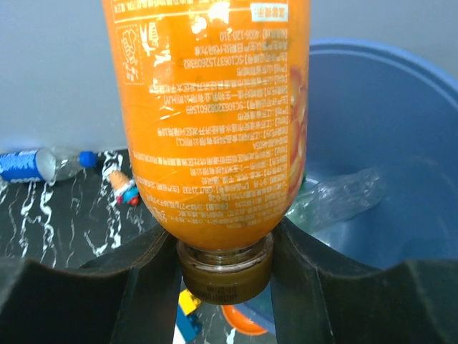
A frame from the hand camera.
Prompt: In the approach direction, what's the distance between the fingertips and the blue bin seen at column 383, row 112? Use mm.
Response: 153 millimeters more.

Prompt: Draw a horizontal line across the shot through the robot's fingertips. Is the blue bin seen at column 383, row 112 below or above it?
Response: In the shot, the blue bin seen at column 383, row 112 is above the robot's fingertips.

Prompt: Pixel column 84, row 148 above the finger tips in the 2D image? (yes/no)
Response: Yes.

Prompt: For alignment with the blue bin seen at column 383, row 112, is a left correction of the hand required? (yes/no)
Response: no

